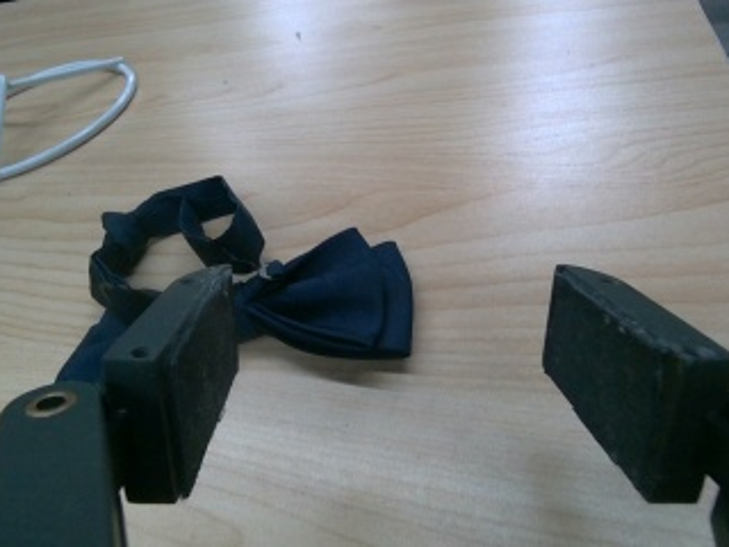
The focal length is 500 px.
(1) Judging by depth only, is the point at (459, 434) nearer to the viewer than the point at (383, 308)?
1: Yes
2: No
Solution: 1
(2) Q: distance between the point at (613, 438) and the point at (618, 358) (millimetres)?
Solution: 14 millimeters
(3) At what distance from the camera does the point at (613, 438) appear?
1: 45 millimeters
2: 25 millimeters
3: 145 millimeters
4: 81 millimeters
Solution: 4
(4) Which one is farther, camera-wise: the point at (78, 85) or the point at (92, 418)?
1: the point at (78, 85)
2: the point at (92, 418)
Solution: 1
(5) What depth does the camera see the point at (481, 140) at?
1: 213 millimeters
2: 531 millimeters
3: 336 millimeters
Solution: 1
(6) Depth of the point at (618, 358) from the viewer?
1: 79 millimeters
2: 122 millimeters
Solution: 1
